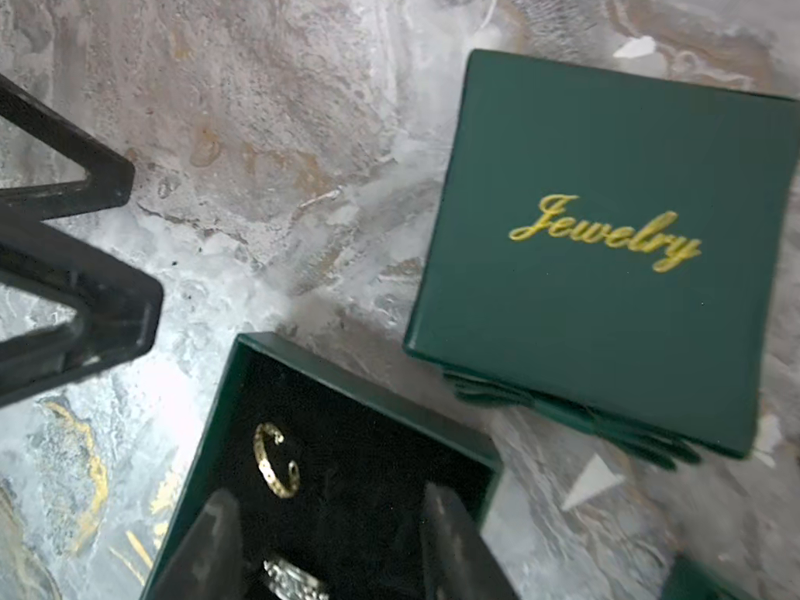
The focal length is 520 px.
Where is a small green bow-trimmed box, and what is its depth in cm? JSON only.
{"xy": [592, 304], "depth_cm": 13.3}
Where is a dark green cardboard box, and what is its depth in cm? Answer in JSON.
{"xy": [370, 443], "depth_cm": 15.8}
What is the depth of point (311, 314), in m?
0.183
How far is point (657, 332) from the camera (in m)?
0.129
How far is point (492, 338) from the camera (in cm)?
13.6
